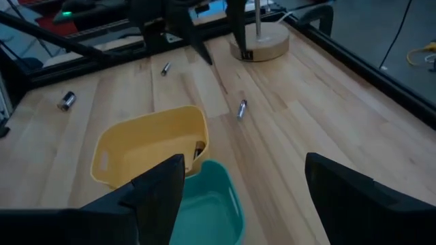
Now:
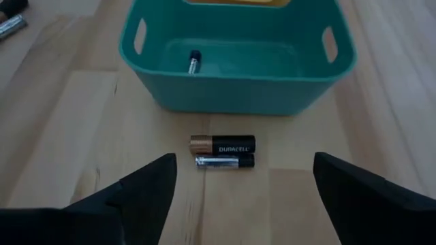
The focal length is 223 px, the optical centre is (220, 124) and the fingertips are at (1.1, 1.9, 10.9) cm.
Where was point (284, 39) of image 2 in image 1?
[210, 189]
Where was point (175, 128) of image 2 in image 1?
out of view
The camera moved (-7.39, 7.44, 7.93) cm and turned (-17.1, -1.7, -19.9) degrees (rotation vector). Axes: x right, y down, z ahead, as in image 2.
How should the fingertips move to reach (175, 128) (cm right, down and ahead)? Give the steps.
In image 1: out of view, so can't triangulate
Depth ≈ 18.1 cm
Right of the camera = (x - centre x) × depth / focal length = (175 - 220) × 18.1 / 223 = -3.7 cm
Down from the camera = (y - centre y) × depth / focal length = (128 - 124) × 18.1 / 223 = 0.3 cm
From the fingertips = (right, down, depth) - fingertips = (-3.7, 0.3, 18.1) - (1.1, 1.9, 10.9) = (-4.8, -1.6, 7.2) cm
Is that point where the fingertips would close? no
